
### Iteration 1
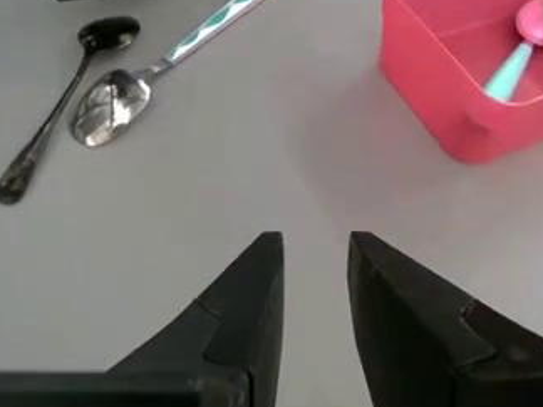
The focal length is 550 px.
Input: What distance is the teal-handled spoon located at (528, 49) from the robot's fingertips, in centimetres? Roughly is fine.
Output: 33

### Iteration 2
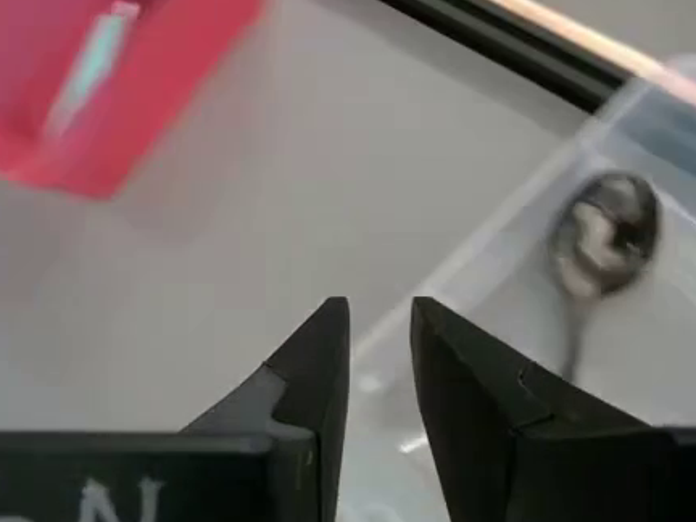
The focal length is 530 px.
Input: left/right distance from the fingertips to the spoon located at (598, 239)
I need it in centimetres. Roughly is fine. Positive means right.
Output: 10

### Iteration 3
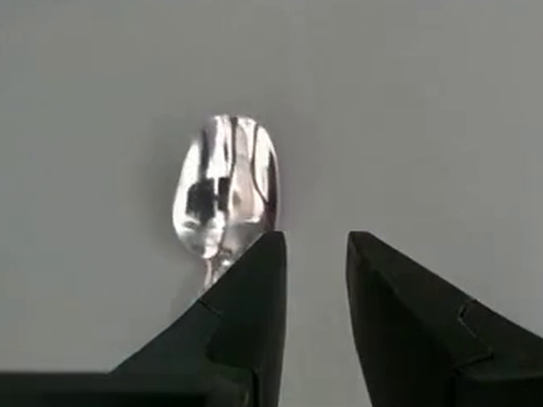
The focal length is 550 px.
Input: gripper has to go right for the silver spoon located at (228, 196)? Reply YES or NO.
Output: NO
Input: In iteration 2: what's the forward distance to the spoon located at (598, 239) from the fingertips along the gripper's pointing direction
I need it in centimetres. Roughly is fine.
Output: 12
